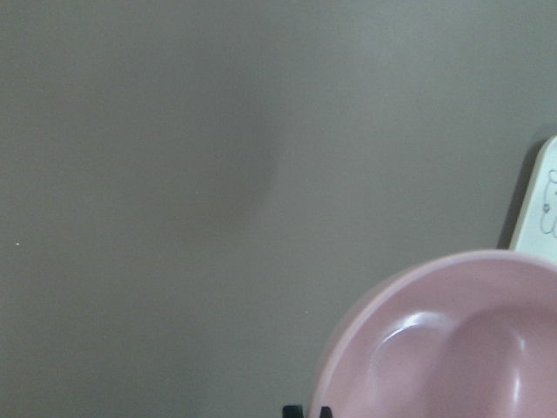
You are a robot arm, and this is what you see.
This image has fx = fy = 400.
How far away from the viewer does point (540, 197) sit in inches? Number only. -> 15.9
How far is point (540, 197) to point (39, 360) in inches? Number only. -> 18.0
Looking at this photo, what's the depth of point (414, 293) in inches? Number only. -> 7.5
